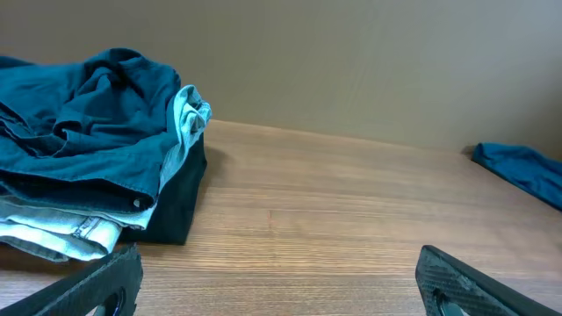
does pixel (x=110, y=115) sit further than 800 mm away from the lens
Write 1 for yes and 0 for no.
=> 0
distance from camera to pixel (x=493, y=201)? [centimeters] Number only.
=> 55.1
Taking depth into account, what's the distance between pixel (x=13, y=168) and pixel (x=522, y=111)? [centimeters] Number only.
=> 94.1
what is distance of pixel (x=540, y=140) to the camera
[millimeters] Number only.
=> 753
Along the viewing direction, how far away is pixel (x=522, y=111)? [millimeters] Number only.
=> 694
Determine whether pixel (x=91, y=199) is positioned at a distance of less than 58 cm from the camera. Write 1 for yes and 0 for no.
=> 1
